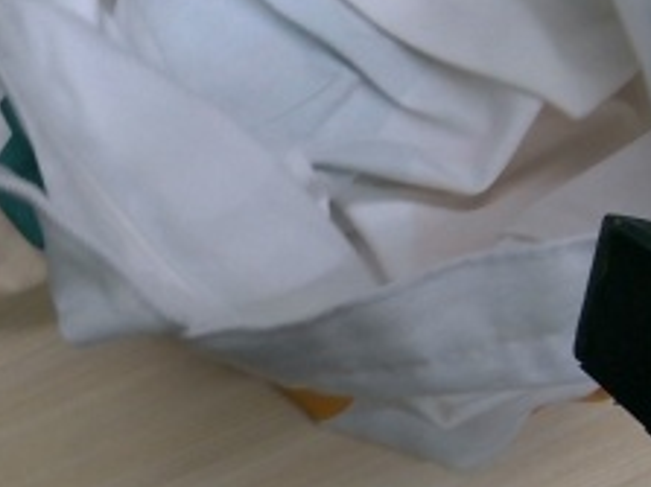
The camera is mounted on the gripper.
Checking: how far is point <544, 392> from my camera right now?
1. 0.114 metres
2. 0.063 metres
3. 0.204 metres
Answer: 3.
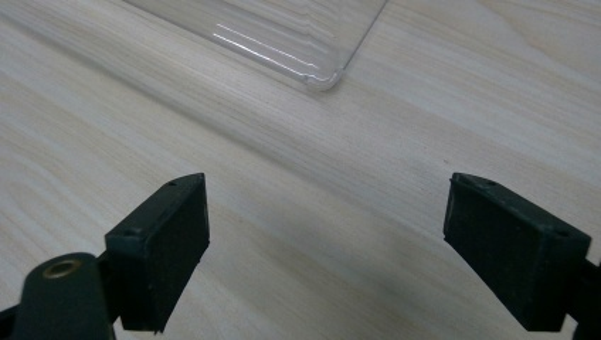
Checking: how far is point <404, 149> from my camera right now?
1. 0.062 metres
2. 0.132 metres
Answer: 2.
